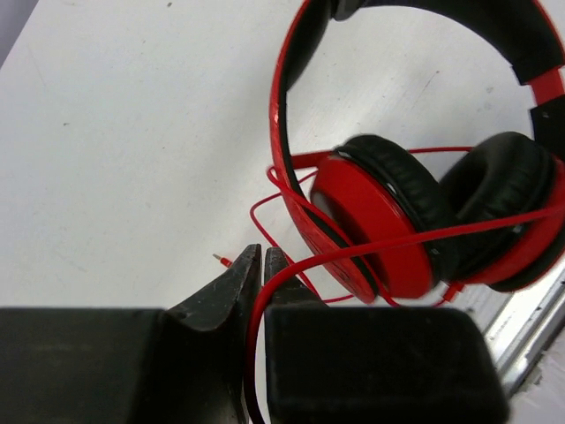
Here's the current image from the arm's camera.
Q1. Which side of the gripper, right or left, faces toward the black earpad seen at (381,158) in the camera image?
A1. right

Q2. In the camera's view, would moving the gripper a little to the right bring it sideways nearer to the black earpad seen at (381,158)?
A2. yes

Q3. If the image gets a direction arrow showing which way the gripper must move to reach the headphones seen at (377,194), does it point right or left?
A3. right

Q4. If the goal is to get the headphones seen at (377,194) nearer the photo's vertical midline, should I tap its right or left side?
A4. right

